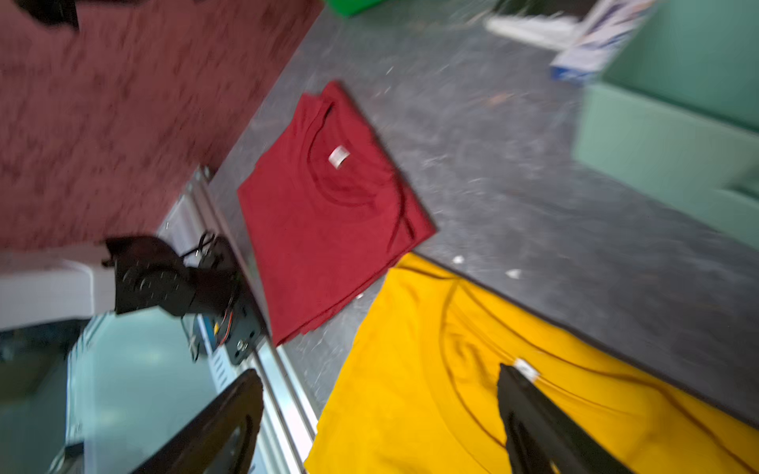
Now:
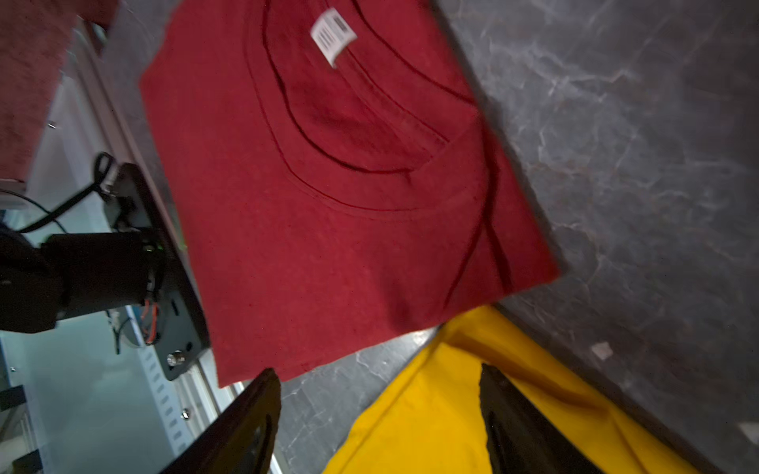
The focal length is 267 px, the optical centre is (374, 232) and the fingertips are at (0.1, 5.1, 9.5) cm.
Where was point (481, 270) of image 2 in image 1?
[402, 235]
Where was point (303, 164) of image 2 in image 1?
[326, 210]
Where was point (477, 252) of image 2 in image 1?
[400, 229]
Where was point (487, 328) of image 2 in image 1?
[410, 261]
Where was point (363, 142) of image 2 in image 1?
[353, 194]
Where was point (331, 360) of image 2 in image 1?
[341, 303]
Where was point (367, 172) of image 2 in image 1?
[354, 206]
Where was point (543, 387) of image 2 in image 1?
[433, 276]
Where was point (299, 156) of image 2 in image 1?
[323, 206]
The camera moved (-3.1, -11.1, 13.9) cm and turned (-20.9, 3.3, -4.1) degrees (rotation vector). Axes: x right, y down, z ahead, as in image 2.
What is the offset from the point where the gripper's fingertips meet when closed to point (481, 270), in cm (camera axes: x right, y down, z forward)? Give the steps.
Same point in image 1: (402, 235)
Lens distortion: small
Corrected for the turn = (402, 235) rotated by (20.9, -3.3, 4.1) degrees = (391, 135)
Shift in y = 135 - 270 = -135 px
Pixels from centre = 135 - 232 = -97 px
Depth = (focal length · move down - pixels from centre · move ahead) / shift = (267 · (-11.1) - (-97) · 13.9) / (-135) = (-2963.7 - (-1348.3)) / (-135) = -1615.4 / (-135) = 12.0 cm
Right of the camera = (x - centre x) · depth / focal length = (481 - 374) · 12.0 / 267 = 4.8 cm
Down from the camera = (y - centre y) · depth / focal length = (270 - 232) · 12.0 / 267 = 1.7 cm
From the fingertips = (right, down, depth) - fingertips = (4.8, 1.7, 12.0) - (0.1, 5.1, 9.5) = (4.7, -3.4, 2.5) cm
Would the fingertips close on that exact spot? no
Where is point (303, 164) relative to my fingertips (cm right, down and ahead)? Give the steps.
Same point in image 1: (326, 210)
Lens distortion: small
Corrected for the turn = (326, 210) rotated by (20.9, -3.3, 4.1) degrees = (309, 98)
Shift in y = 98 - 164 = -66 px
Pixels from centre = 98 - 232 = -134 px
Depth = (focal length · move down - pixels from centre · move ahead) / shift = (267 · (-11.1) - (-134) · 13.9) / (-66) = (-2963.7 - (-1862.6)) / (-66) = -1101.1 / (-66) = 16.7 cm
Right of the camera ≈ -4.5 cm
Down from the camera ≈ -4.0 cm
From the fingertips = (right, down, depth) - fingertips = (-4.5, -4.0, 16.7) - (0.1, 5.1, 9.5) = (-4.6, -9.1, 7.2) cm
Would the fingertips close on that exact spot? no
